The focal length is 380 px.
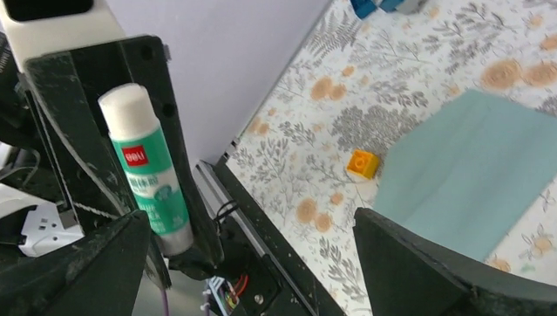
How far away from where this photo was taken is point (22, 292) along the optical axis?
0.07 metres

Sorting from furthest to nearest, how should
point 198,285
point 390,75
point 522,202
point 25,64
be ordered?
point 198,285, point 390,75, point 522,202, point 25,64

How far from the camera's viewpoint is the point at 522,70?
0.44 m

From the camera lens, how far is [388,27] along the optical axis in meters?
0.61

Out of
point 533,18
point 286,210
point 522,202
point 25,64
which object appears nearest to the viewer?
point 25,64

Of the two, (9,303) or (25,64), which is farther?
(25,64)

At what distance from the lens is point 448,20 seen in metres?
0.54

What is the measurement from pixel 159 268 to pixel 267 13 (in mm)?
717

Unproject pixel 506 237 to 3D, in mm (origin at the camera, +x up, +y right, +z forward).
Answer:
(-79, 224, 383)

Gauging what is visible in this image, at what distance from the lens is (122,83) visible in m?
0.20

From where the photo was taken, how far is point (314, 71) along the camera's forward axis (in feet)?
2.29

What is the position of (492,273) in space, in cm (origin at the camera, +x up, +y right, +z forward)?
(-2.6, 4.7, 8.6)

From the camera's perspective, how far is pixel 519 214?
38.3 centimetres

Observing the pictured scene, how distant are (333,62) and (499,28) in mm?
258

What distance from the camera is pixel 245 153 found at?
74.8 cm

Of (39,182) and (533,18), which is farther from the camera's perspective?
(533,18)

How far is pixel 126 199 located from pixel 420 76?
46.7cm

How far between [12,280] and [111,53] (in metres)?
0.15

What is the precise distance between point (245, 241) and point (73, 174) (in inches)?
18.42

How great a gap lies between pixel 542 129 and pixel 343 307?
0.29 meters

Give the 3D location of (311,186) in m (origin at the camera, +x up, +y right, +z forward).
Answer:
(-0.044, 0.050, 0.591)

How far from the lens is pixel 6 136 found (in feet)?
0.83
